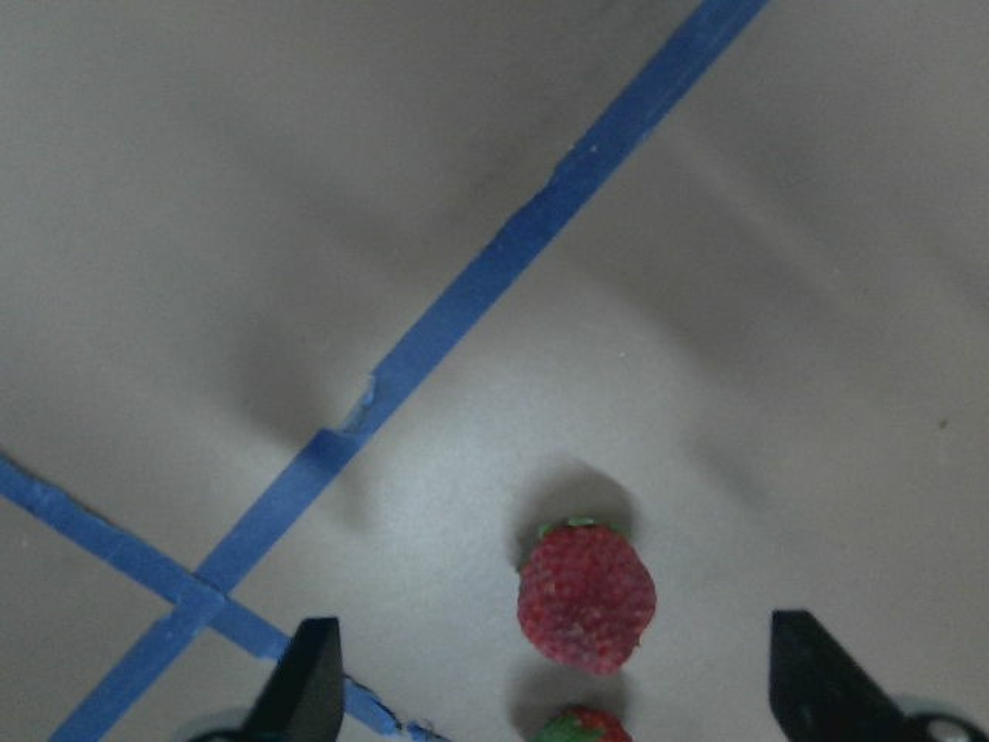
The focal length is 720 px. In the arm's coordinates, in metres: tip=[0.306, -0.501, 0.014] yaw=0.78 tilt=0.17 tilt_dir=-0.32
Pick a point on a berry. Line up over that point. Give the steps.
Berry: pixel (584, 591)
Going straight down, the gripper lands at: (551, 631)
Error right in the picture ≈ 0.006 m
Error up in the picture ≈ 0.013 m
Picture right, in the arm's axes = (cos(yaw), sin(yaw)) = (cos(0.78), sin(0.78)) = (0.711, 0.703)
Picture up, in the arm's axes = (-sin(yaw), cos(yaw)) = (-0.703, 0.711)
Move = error right × picture right + error up × picture up = 0.006 × (0.711, 0.703) + 0.013 × (-0.703, 0.711) = (-0.005, 0.013) m
Target = tip + move = (0.306, -0.501) + (-0.005, 0.013) = (0.301, -0.488) m
Length of the move = √((-0.005)² + 0.013²) = 0.014 m
Lined up before moving (within 0.02 m)? 0.014 < 0.02, so yes
